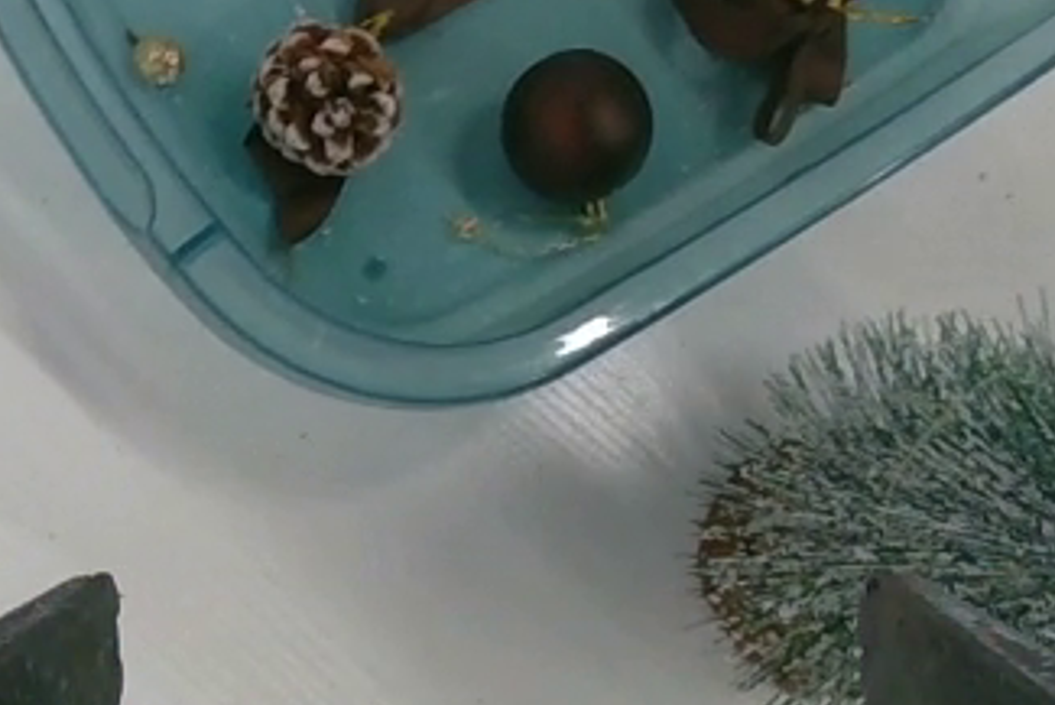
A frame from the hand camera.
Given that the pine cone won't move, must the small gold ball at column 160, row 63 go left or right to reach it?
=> Right.
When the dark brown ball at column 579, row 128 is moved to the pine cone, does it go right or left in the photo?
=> Left.
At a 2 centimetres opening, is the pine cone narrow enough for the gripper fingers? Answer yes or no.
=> No.
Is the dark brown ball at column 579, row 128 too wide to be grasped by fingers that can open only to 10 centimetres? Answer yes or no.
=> No.
